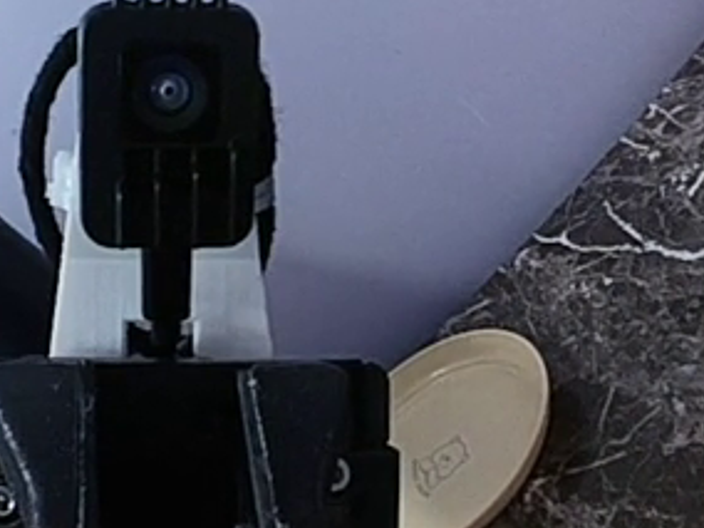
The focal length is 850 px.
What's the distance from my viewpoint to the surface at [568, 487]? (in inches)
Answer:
19.4 in or so.
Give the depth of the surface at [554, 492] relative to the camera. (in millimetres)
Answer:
About 498 mm from the camera.
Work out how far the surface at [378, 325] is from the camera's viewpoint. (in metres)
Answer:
Roughly 0.760 m.
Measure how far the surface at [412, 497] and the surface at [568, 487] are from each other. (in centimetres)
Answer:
Around 12.3 cm.
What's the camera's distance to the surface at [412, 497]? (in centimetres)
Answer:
That's 57.6 cm.
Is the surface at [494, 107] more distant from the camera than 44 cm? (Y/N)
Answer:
Y.
